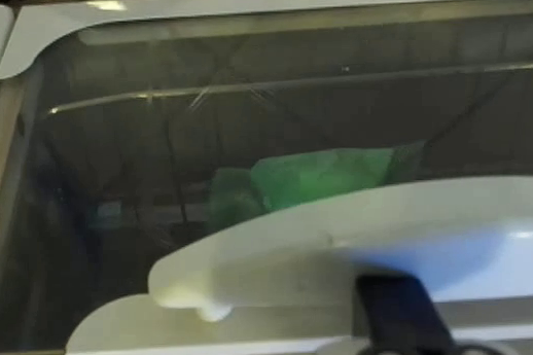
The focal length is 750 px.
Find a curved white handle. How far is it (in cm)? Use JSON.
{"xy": [495, 238], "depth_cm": 15.5}
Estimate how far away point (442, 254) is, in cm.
15.9
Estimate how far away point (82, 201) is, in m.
0.30
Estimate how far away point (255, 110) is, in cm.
29.1
